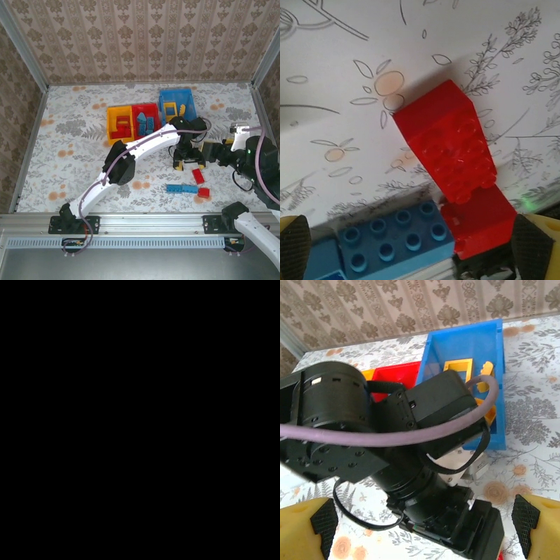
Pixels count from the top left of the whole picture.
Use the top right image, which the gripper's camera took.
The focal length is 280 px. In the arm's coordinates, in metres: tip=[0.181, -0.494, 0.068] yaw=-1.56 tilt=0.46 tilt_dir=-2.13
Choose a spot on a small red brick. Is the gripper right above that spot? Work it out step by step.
Small red brick: pixel (482, 221)
Spot straight below the gripper: (369, 140)
Gap right in the picture ≈ 0.057 m
Gap up in the picture ≈ -0.068 m
Picture right, in the arm's axes = (cos(yaw), sin(yaw)) = (cos(-1.56), sin(-1.56)) = (0.011, -1.000)
Picture up, in the arm's axes = (-sin(yaw), cos(yaw)) = (1.000, 0.011)
Move = gap right × picture right + gap up × picture up = 0.057 × (0.011, -1.000) + (-0.068) × (1.000, 0.011) = (-0.067, -0.058) m
New position = tip + move = (0.181, -0.494) + (-0.067, -0.058) = (0.114, -0.552) m
Length of the move = √((-0.067)² + (-0.058)²) = 0.089 m
Lined up (within 0.02 m)? 0.089 ≥ 0.02, so no
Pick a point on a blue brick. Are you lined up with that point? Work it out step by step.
Blue brick: pixel (389, 239)
Spot straight below the gripper: (369, 140)
Gap right in the picture ≈ 0.000 m
Gap up in the picture ≈ -0.064 m
Picture right, in the arm's axes = (cos(yaw), sin(yaw)) = (cos(-1.56), sin(-1.56)) = (0.011, -1.000)
Picture up, in the arm's axes = (-sin(yaw), cos(yaw)) = (1.000, 0.011)
Move = gap right × picture right + gap up × picture up = 0.000 × (0.011, -1.000) + (-0.064) × (1.000, 0.011) = (-0.064, -0.001) m
New position = tip + move = (0.181, -0.494) + (-0.064, -0.001) = (0.117, -0.495) m
Length of the move = √((-0.064)² + (-0.001)²) = 0.064 m
Lined up (within 0.02 m)? 0.064 ≥ 0.02, so no
